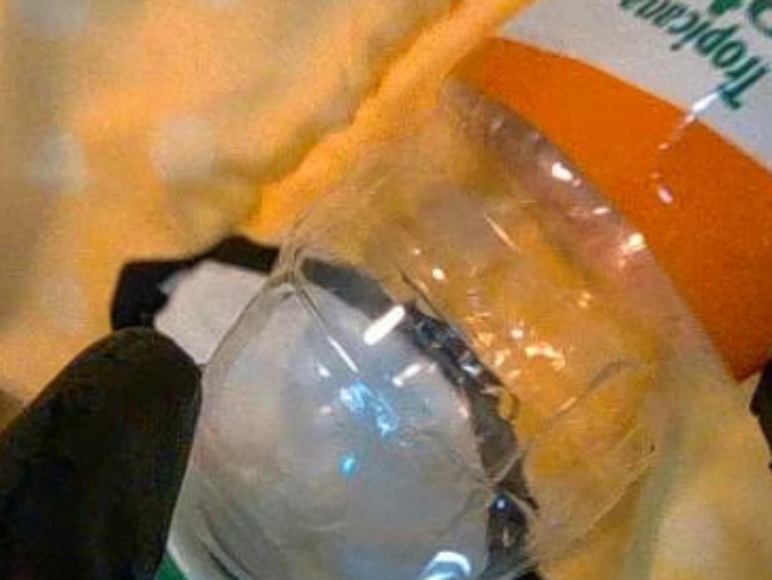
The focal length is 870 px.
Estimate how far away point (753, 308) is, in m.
0.090
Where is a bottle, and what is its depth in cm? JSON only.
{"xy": [651, 165], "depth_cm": 8.7}
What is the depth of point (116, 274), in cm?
12.9
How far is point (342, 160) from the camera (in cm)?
12.1
